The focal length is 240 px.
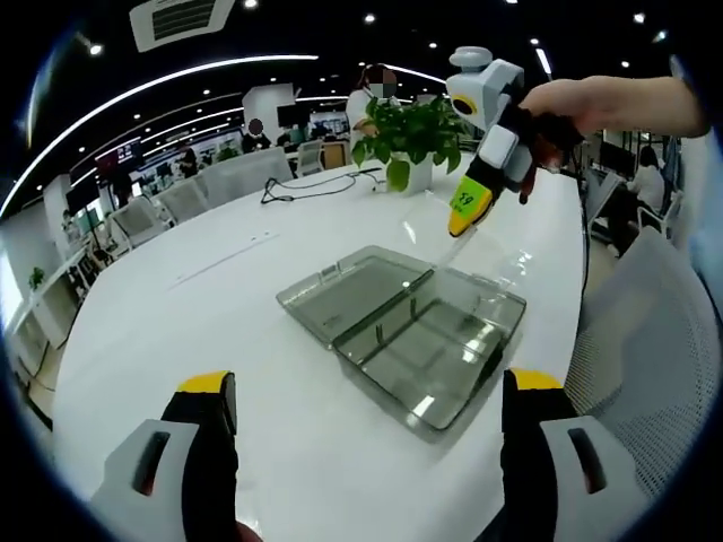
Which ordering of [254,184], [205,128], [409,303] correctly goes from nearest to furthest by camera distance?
[409,303] → [254,184] → [205,128]

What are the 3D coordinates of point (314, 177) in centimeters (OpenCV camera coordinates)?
(-25.3, -43.8, 106.1)

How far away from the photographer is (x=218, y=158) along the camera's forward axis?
2.38 m

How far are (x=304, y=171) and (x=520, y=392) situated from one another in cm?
306.6

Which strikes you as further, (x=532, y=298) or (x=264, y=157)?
(x=264, y=157)

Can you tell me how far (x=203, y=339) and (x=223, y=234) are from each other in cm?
41.2

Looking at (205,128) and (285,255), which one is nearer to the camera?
(285,255)

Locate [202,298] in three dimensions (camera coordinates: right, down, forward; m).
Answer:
(-0.278, 0.049, 0.331)

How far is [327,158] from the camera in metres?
3.87

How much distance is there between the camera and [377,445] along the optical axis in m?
0.15

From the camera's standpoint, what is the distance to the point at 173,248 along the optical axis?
549 millimetres

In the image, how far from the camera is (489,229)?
0.45 metres

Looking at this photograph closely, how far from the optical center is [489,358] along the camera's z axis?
0.16 m

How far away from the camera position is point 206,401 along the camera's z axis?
0.06 m

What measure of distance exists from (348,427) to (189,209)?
6.022 feet

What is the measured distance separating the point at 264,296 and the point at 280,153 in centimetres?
104.7

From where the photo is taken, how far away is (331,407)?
0.602ft
